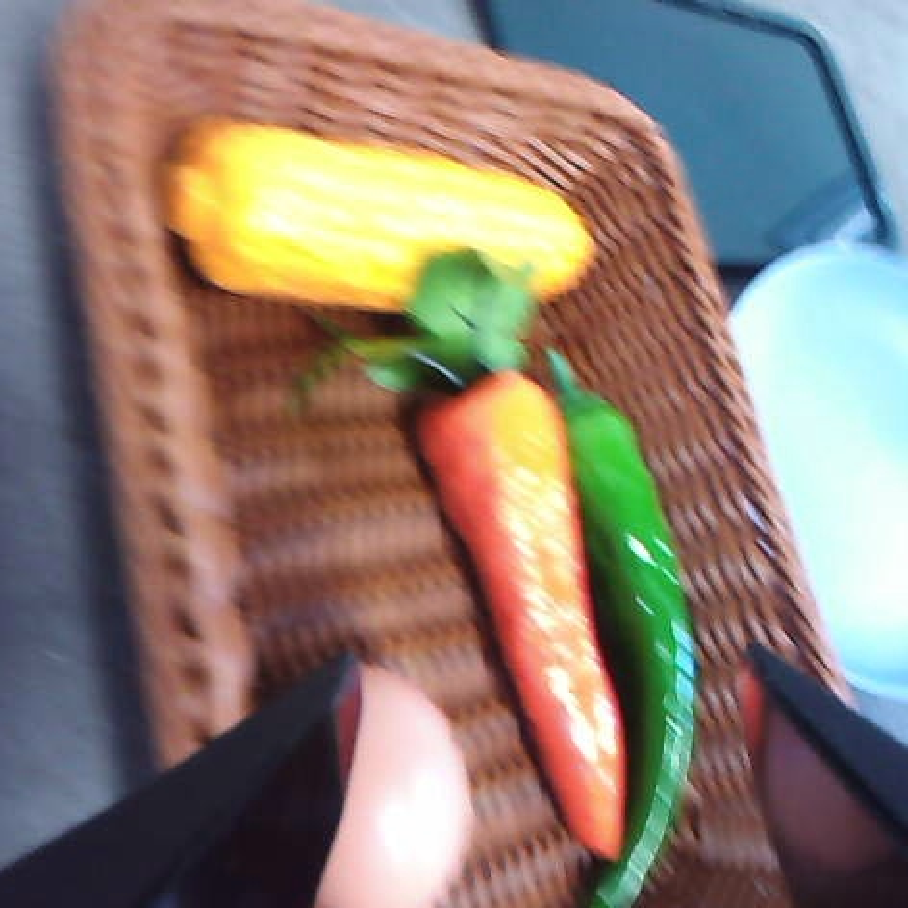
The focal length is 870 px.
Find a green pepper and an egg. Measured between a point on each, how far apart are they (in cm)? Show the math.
Green pepper: at (630, 549), depth ≈ 27.0 cm
Egg: at (408, 816), depth ≈ 19.5 cm
Difference across the image ≈ 7.5 cm
Depth difference = 27.0 - 19.5 = 7.5 cm
Distance = √(difference across the image² + depth difference²) = √(7.5² + 7.5²) = 10.6 cm
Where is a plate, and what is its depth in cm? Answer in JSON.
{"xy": [870, 370], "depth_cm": 45.8}
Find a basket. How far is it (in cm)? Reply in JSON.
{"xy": [289, 543], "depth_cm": 24.0}
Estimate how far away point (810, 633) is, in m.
0.28
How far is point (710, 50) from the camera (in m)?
0.46
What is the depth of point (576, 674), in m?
0.25
